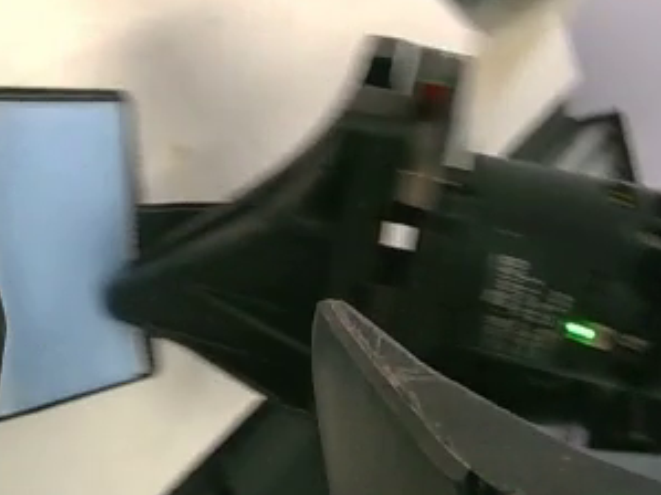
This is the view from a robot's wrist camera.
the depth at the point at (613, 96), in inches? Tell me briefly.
About 27.7 inches.
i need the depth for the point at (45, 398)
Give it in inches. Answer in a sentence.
It's 10.4 inches away.
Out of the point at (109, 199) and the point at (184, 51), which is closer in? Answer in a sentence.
It looks like the point at (109, 199) is nearer.
